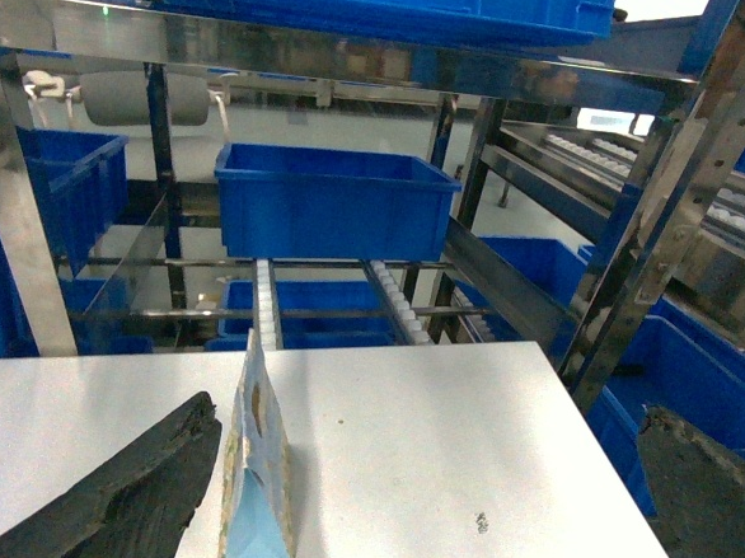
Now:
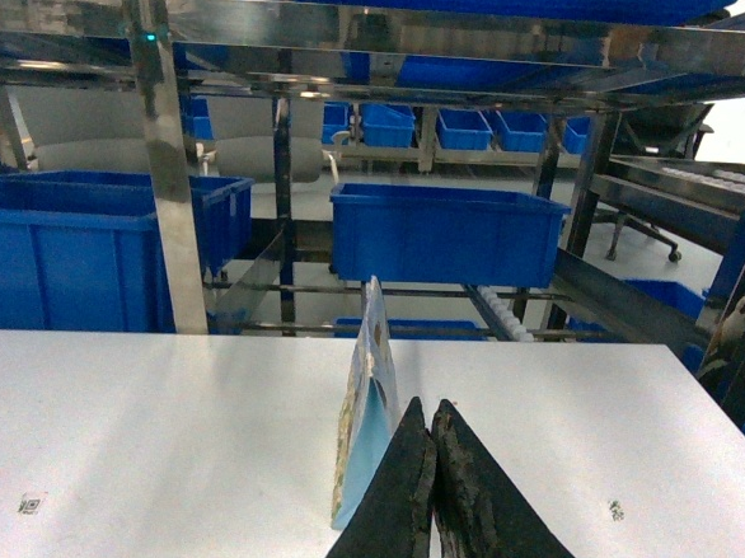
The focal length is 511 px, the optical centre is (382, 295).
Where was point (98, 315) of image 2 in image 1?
out of view
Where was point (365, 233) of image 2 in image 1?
[254, 209]
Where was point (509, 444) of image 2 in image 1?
[391, 462]
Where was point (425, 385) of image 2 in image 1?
[312, 404]
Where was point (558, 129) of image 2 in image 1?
[452, 96]
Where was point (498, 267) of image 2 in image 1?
[391, 242]
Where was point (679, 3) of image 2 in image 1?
[558, 37]
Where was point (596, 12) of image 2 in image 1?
[481, 36]
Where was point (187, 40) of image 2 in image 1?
[15, 43]
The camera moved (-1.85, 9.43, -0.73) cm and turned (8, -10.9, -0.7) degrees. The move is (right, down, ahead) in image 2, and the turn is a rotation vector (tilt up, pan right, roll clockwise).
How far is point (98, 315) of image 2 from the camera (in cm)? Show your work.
Same point in image 1: out of view, so can't triangulate
Depth ≈ 65.1 cm
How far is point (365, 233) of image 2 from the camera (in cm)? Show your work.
Same point in image 1: (254, 209)
Lens distortion: small
Corrected for the turn = (254, 209) rotated by (-8, 10.9, 0.7) degrees = (356, 282)
Disparity in y = 282 - 233 = 49 px
Pixels from centre = 282 - 295 = -13 px
Depth = (focal length · move down - pixels from centre · move ahead) / disparity = (511 · 9.43 - (-13) · (-0.73)) / 49 = (4818.73 - 9.49) / 49 = 4809.24 / 49 = 98.1 cm
